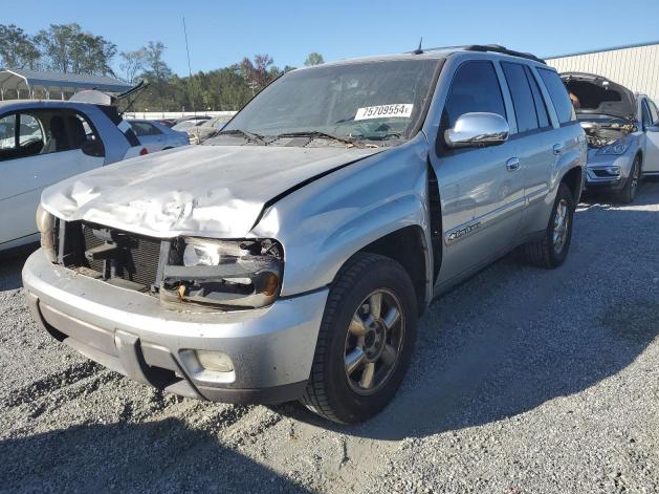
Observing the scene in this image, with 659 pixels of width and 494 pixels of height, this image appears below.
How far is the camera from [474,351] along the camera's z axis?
3.26 m

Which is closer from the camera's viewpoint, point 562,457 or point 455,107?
point 562,457

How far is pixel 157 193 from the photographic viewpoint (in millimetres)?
2288

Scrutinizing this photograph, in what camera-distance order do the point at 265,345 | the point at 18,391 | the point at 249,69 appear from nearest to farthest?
1. the point at 265,345
2. the point at 18,391
3. the point at 249,69

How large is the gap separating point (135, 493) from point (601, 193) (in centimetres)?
866

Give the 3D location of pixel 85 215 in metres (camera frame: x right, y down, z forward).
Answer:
(-1.17, -0.15, 2.38)

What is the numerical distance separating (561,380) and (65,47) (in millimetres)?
64175

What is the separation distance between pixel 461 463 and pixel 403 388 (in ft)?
2.13

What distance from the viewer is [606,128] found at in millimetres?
8790

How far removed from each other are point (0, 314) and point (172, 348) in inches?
111

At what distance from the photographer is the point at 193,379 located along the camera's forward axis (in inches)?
80.7

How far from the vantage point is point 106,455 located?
2.30m

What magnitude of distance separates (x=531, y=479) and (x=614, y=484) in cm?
33

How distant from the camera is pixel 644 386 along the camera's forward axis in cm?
282

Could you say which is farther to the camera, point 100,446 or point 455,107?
point 455,107

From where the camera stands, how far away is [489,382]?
2.89 metres

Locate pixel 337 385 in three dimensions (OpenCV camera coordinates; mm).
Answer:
(38, 623, 2246)

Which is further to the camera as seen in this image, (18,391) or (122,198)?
(18,391)

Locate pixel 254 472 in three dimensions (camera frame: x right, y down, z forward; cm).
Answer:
(-33, 99, 220)

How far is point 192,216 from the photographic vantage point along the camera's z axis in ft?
6.87

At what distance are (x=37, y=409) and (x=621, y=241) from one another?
5965 millimetres

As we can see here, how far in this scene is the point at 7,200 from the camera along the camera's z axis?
480 cm

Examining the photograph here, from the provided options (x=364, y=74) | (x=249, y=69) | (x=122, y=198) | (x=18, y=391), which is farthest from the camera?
(x=249, y=69)
